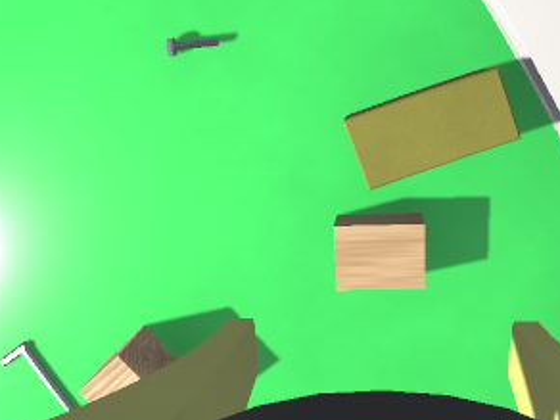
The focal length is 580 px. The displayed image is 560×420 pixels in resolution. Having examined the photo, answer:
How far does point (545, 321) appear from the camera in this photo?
221 mm

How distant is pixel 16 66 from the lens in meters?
0.235

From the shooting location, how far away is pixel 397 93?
211 millimetres

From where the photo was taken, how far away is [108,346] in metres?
0.258

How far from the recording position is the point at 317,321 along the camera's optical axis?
0.237m

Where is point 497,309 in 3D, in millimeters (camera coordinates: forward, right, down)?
(223, 89, 40)

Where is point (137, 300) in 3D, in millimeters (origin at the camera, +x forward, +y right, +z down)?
(250, -63, 38)

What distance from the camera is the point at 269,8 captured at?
21.2 centimetres

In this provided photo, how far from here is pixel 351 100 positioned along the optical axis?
0.704ft

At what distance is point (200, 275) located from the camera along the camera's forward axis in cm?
24.1
